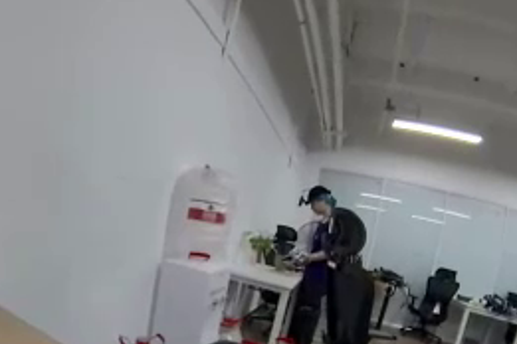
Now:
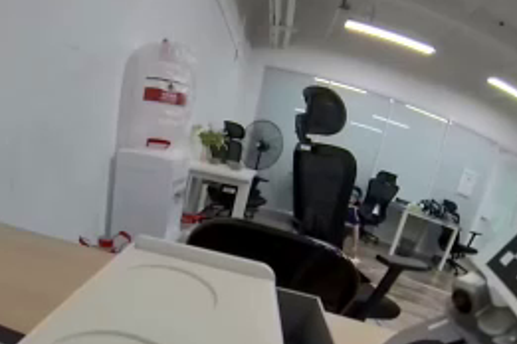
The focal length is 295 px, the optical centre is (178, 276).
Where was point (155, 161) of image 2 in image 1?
[195, 272]
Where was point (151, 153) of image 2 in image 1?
[192, 265]
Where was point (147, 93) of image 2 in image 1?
[190, 213]
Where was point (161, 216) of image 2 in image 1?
[197, 322]
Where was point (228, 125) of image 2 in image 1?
[280, 229]
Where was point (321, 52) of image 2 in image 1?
[374, 152]
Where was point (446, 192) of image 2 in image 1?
[510, 285]
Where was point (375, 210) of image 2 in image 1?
[436, 309]
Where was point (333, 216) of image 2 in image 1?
[356, 333]
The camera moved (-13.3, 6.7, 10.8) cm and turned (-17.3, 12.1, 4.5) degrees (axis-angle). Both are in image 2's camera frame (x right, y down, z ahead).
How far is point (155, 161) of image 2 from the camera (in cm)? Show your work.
Same point in image 1: (195, 272)
Lens distortion: small
Without the rotation = (195, 272) rotated by (17.3, -12.1, -4.5) degrees = (127, 180)
Disparity in x = 127 - 155 = -28 px
Pixels from centre = 127 - 178 = -51 px
Depth = (focal length * move right - pixels from centre * move ahead) / disparity = (295 * (-13.3) - (-51) * 10.8) / (-28) = (-3923.5 - (-550.8)) / (-28) = -3372.7 / (-28) = 120.5 cm
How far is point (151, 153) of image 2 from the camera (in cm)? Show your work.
Same point in image 1: (192, 265)
Lens distortion: too large to triangulate
Estimated depth ~ 121.6 cm
